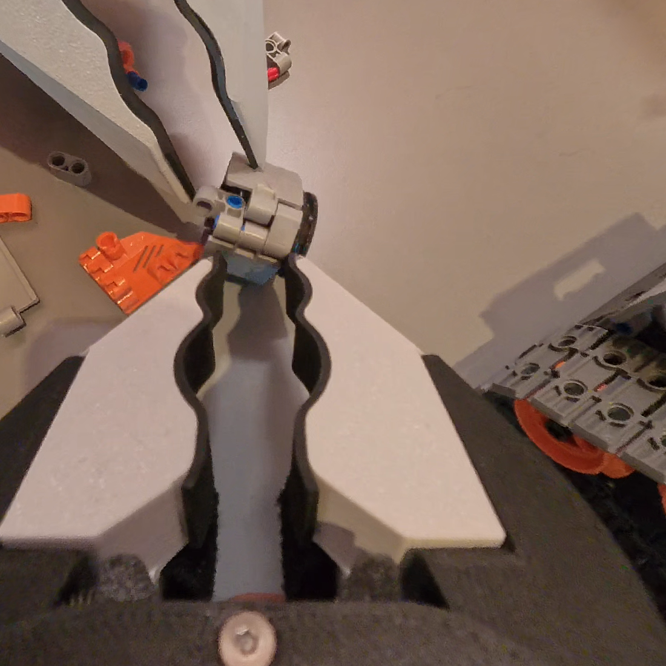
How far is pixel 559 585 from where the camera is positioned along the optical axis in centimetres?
6.6

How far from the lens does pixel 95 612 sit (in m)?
0.049

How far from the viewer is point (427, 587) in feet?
0.217

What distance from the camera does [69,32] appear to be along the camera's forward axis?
104 mm

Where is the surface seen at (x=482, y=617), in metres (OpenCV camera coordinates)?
(0.016, 0.032, 0.061)

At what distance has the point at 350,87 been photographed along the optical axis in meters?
0.215

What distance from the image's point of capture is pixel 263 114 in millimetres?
136

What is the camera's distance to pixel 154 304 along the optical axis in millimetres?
103

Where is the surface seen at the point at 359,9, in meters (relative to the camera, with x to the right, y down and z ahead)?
(0.009, -0.154, 0.227)

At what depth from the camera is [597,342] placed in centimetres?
16.4

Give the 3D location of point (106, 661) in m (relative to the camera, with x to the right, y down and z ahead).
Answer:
(-0.023, 0.032, 0.047)

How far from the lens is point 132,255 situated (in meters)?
0.169
